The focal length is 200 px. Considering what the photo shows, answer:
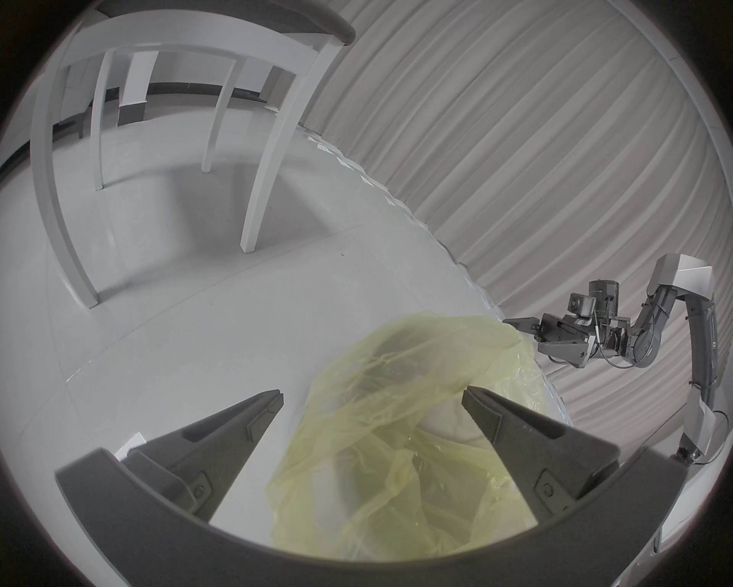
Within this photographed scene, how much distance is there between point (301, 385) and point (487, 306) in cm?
121.1

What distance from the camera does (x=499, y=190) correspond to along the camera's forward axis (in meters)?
0.921

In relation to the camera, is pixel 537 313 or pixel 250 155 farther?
pixel 537 313

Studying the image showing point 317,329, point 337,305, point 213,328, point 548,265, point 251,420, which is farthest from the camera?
point 548,265

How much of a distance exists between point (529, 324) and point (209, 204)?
742 millimetres

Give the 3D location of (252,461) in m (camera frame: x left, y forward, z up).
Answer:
(0.167, 0.209, -0.244)

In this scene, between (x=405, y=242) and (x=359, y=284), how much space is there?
480 millimetres

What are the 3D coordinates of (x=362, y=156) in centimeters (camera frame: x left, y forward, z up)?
(2.8, 119.3, 94.3)

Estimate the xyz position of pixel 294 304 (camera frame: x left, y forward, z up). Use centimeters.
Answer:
(15.2, 40.0, -2.2)

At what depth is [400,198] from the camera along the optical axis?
121.1 cm

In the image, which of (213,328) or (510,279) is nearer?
(213,328)

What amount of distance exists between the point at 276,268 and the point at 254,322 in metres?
0.145

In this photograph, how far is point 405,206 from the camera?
1.233 metres

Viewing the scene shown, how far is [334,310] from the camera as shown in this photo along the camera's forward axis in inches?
17.82

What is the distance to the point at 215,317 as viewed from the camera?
29.0cm

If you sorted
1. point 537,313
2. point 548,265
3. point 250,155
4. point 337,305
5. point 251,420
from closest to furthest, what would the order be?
point 251,420 → point 337,305 → point 250,155 → point 548,265 → point 537,313

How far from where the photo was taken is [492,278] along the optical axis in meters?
1.149

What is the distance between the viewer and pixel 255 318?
0.334 metres

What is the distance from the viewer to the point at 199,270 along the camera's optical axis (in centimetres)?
30.9

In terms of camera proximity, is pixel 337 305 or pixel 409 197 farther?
pixel 409 197

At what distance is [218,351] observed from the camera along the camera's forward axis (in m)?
0.264

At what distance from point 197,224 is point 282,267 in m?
0.229

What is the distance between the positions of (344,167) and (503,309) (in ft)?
4.634
